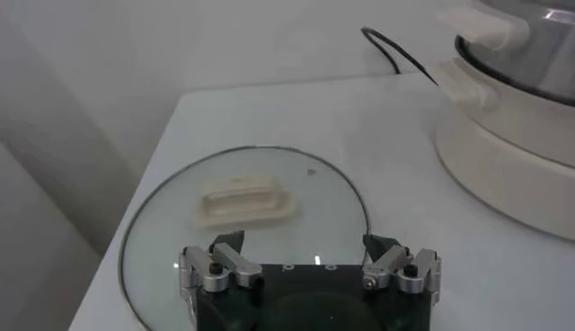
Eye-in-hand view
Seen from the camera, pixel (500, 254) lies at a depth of 0.305 metres.
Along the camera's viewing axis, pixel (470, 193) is 0.368 metres out.
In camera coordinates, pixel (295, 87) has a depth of 0.600 metres.
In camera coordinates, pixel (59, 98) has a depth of 0.566 metres.
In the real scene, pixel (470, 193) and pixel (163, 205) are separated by 0.387 metres, point to point.
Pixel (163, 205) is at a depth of 0.373 metres.
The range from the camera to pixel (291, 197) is 0.337 metres.
